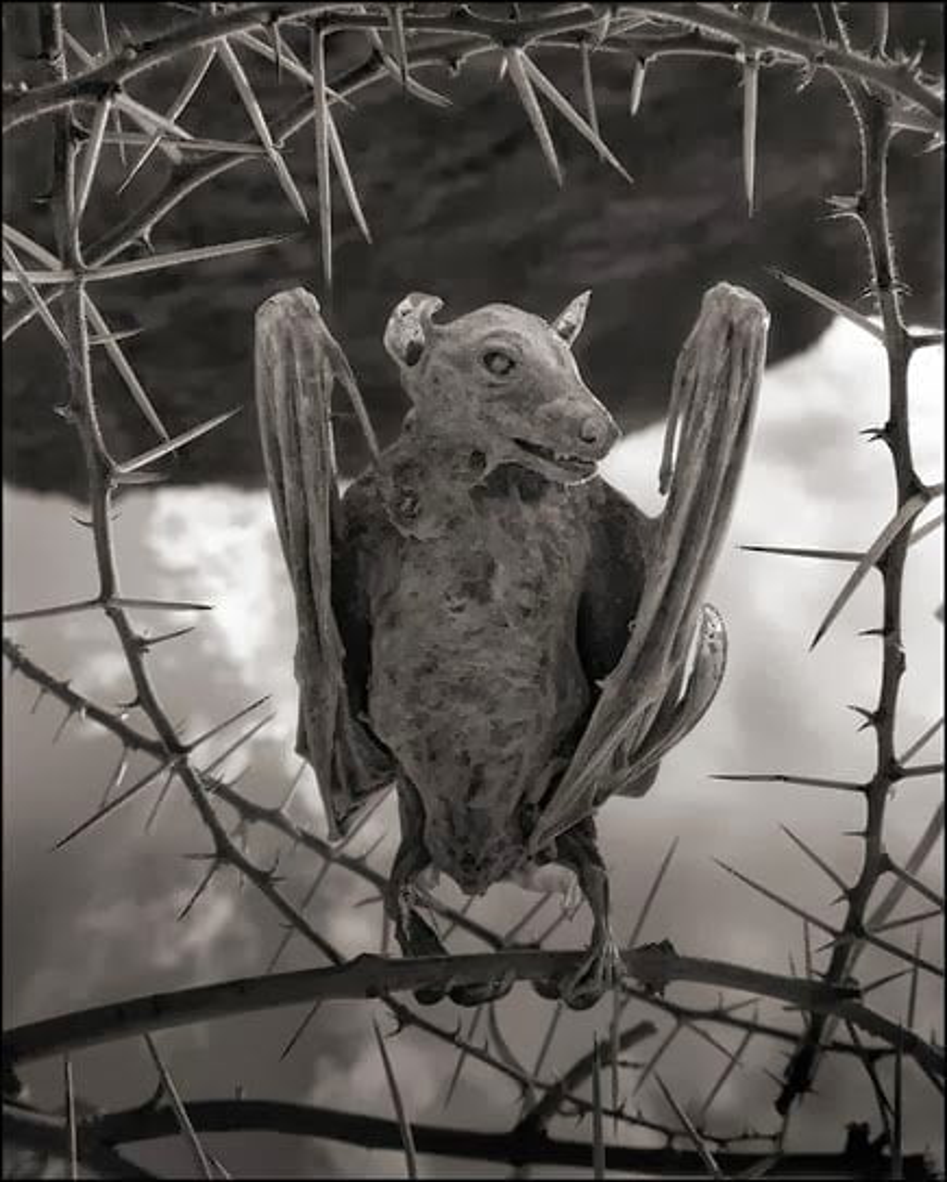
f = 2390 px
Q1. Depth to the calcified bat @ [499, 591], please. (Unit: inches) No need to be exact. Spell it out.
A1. twenty inches

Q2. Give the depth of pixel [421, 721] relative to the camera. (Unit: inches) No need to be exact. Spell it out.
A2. twenty inches

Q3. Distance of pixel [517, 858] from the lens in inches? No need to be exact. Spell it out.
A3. twenty-one inches

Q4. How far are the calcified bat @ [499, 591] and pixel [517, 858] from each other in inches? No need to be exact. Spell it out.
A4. three inches

